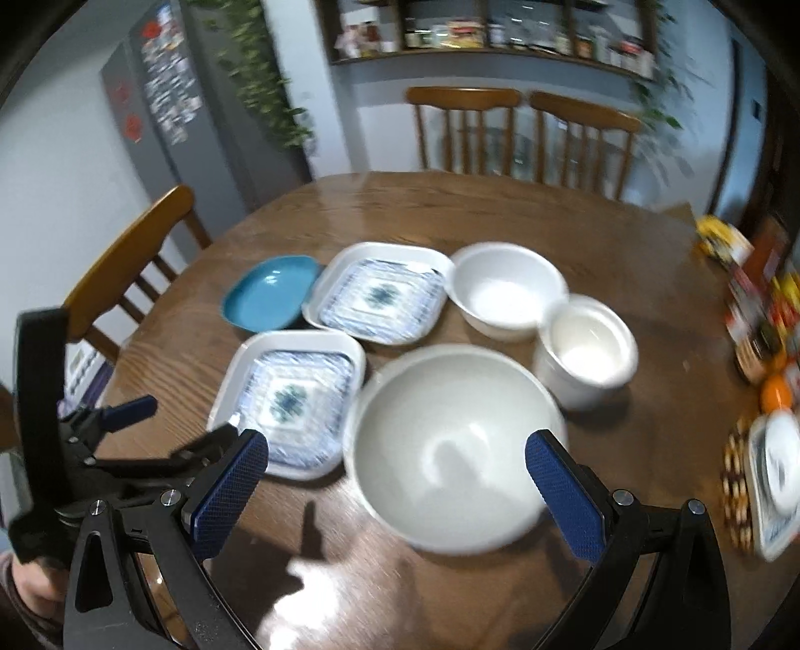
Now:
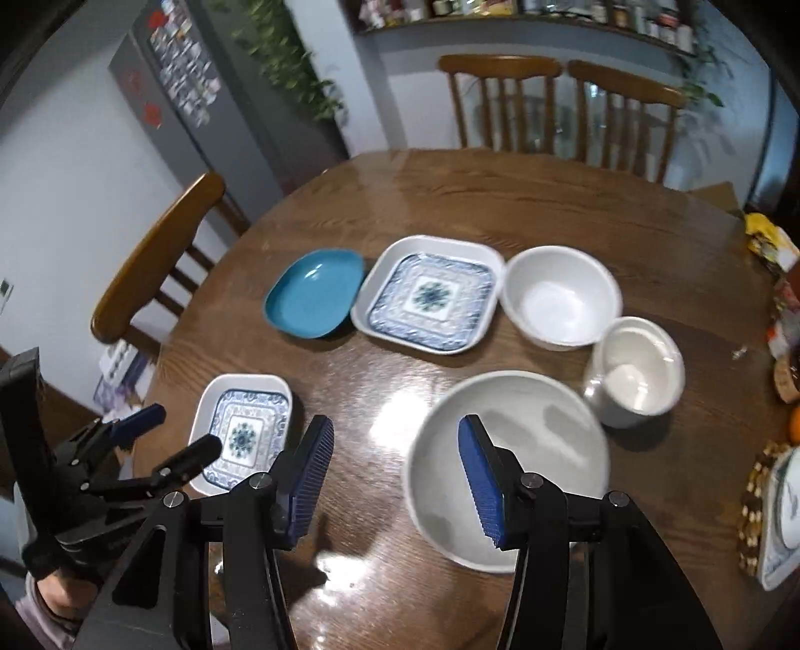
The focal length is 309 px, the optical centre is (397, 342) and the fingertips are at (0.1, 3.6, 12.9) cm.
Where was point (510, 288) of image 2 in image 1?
[457, 283]
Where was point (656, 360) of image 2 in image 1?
[606, 338]
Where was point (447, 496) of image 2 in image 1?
[398, 477]
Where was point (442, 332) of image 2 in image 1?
[392, 327]
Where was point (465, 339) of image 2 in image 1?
[414, 332]
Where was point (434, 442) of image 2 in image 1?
[379, 423]
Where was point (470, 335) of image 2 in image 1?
[419, 329]
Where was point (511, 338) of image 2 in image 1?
[460, 331]
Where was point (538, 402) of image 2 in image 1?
[486, 378]
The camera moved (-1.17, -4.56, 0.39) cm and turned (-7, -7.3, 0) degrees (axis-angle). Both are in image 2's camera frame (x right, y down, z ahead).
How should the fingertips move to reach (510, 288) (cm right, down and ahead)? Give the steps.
In image 1: (457, 283)
Lens distortion: small
Without the rotation = (457, 283) rotated by (7, 7.3, 0) degrees = (502, 240)
Disparity in y = 240 − 288 = -48 px
Pixels from centre = 240 − 342 = -102 px
Depth = (focal length × move down − pixels from centre × move ahead) ÷ disparity = (309 × (-4.56) − (-102) × 0.39) ÷ (-48) = (-1409.04 − (-39.78)) ÷ (-48) = -1369.26 ÷ (-48) = 28.5 cm
Right of the camera ≈ 11.1 cm
Down from the camera ≈ -5.3 cm
From the fingertips = (right, down, depth) − fingertips = (11.1, -5.3, 28.5) − (0.1, 3.6, 12.9) = (11.0, -8.9, 15.6) cm
Between the fingers? no
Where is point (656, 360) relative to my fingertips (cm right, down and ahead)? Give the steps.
In image 1: (606, 338)
Lens distortion: too large to triangulate
Depth ≈ 20.0 cm
Right of the camera ≈ 22.9 cm
Down from the camera ≈ 1.6 cm
From the fingertips = (right, down, depth) − fingertips = (22.9, 1.6, 20.0) − (0.1, 3.6, 12.9) = (22.8, -2.0, 7.1) cm
Between the fingers? no
